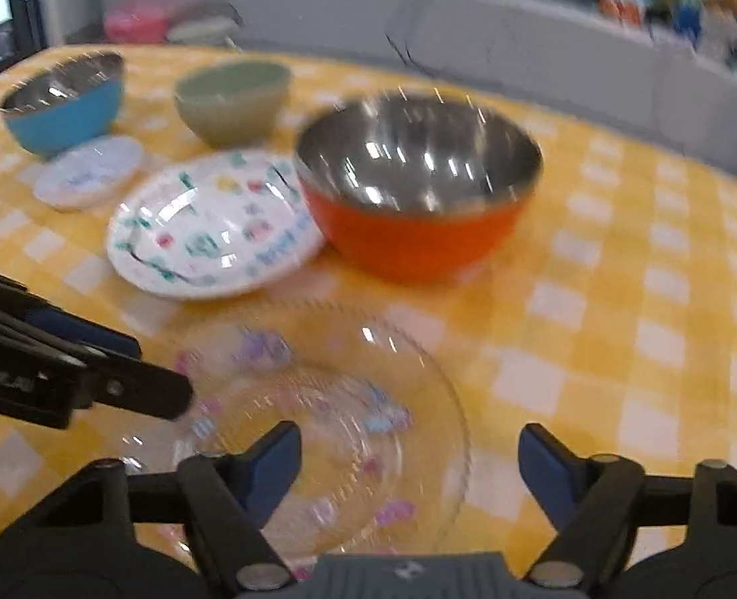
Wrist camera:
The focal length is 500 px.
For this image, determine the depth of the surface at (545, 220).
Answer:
12.6 inches
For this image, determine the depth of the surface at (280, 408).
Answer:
8.4 inches
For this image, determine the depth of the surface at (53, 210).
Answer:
12.9 inches
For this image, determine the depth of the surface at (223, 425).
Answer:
8.0 inches
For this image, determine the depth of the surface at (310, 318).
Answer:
9.8 inches
